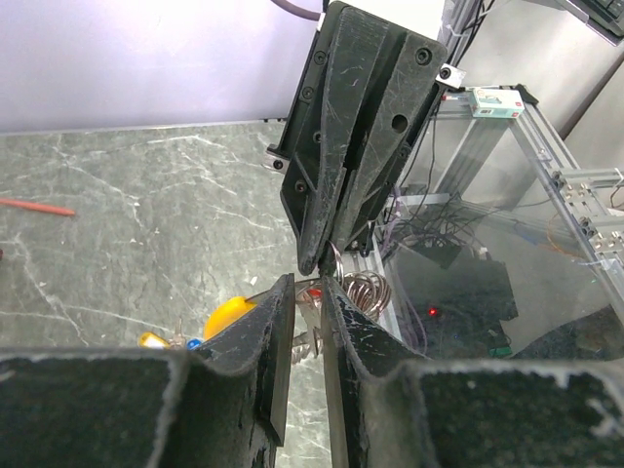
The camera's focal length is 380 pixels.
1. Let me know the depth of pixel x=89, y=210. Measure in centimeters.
Estimated at 67 cm.
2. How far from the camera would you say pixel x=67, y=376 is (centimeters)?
3 cm, roughly.
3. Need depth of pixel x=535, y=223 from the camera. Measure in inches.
Estimated at 30 in.
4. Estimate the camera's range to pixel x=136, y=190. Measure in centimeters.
Somewhere near 70 cm.
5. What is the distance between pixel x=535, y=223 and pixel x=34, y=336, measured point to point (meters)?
Roughly 0.90 m.
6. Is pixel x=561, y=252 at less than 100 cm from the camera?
Yep
